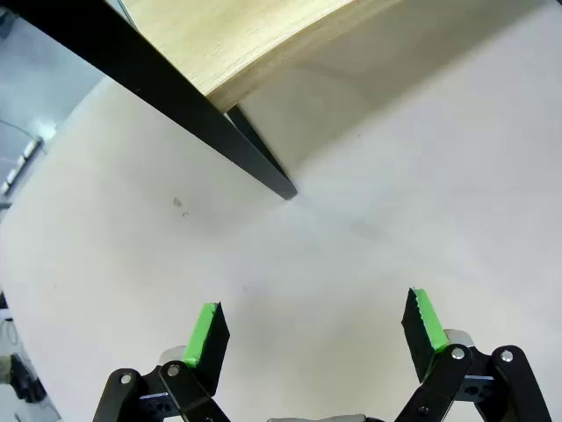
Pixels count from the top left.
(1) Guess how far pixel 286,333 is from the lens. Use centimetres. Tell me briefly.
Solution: Looking through the camera, pixel 286,333 is about 24.5 centimeters away.
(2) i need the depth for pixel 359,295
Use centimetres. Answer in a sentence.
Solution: The distance between the camera and pixel 359,295 comes out to 23.7 centimeters.
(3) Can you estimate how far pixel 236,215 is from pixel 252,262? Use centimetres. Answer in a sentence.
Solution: The segment joining pixel 252,262 and pixel 236,215 has a length of 4.1 centimeters.
